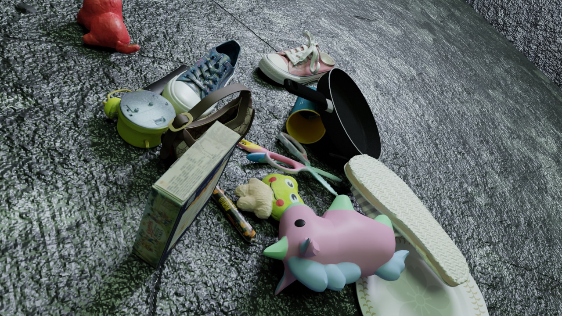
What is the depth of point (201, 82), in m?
0.70
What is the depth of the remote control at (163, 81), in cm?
73.0
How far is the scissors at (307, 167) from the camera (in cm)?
73.6
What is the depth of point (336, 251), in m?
0.53
